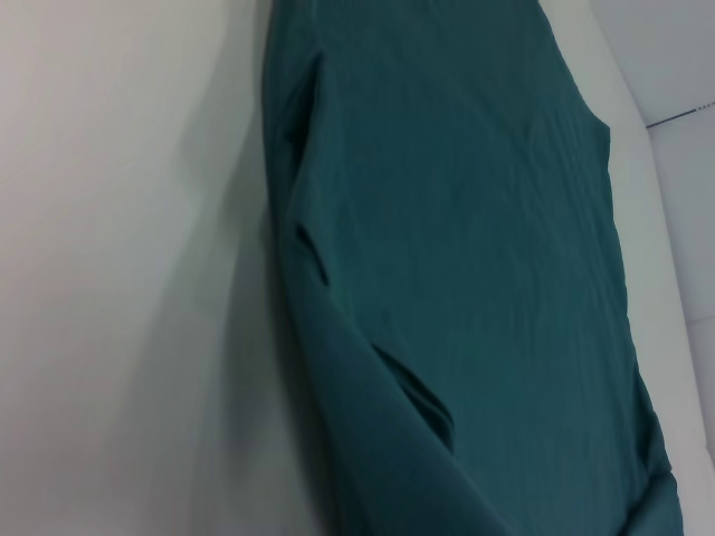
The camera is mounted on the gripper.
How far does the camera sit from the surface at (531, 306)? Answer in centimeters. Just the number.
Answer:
44.5
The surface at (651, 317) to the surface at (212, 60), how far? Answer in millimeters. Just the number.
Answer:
698
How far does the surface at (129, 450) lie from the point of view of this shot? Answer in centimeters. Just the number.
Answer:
16.9
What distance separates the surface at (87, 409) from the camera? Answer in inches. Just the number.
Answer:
6.4
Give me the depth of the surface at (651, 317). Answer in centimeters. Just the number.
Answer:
79.7
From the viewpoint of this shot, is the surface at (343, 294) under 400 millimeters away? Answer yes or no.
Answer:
Yes
